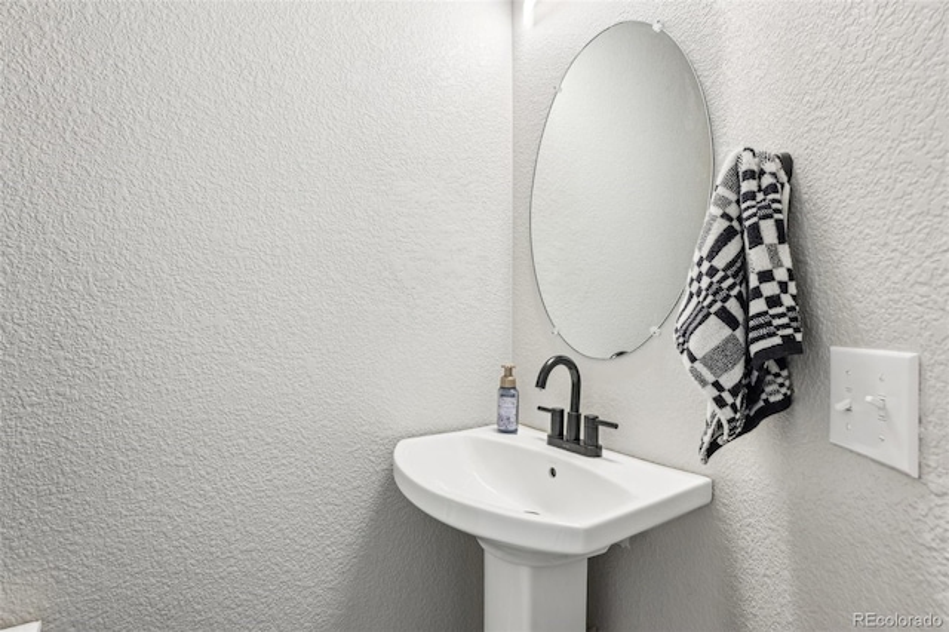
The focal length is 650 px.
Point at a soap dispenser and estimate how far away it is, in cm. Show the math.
Location: (507, 401)
Endpoints: (507, 432), (509, 365)
Size in the image = √((509 - 507)² + (432 - 365)²) = 67 px
Actual size ≈ 13.2 cm
Depth = focal length × actual size / size in the image = 650 × 13.2 / 67 = 128.1 cm
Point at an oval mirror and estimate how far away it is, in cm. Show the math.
Location: (620, 189)
Endpoints: (596, 355), (641, 22)
Size in the image = √((641 - 596)² + (355 - 22)²) = 336 px
Actual size ≈ 60.5 cm
Depth = focal length × actual size / size in the image = 650 × 60.5 / 336 = 117.0 cm
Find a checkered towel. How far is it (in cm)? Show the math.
Location: (740, 300)
Endpoints: (731, 439), (749, 149)
Size in the image = √((749 - 731)² + (439 - 149)²) = 291 px
Actual size ≈ 38.5 cm
Depth = focal length × actual size / size in the image = 650 × 38.5 / 291 = 86.0 cm
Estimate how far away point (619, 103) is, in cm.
117.9
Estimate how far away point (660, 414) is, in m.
1.082
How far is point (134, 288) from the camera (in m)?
1.010
